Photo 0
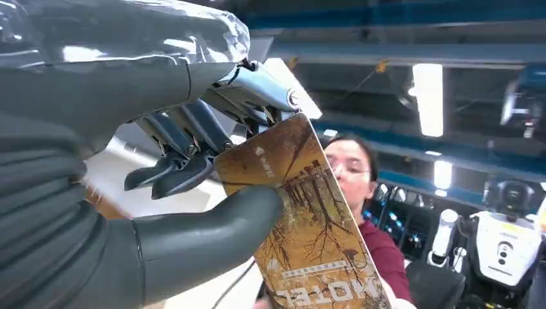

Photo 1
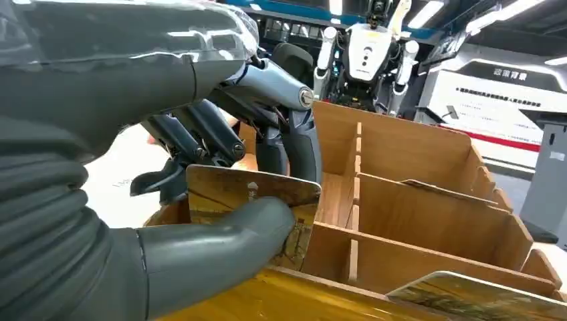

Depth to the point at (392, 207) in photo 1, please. Looks like 0.18 m.
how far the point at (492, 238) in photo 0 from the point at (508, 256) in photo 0 Around 0.10 m, point to point.
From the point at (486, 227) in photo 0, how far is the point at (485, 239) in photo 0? Approximately 0.06 m.
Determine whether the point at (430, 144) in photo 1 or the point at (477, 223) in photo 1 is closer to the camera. The point at (477, 223) in photo 1, I think.
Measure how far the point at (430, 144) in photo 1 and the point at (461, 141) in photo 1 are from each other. 0.02 m
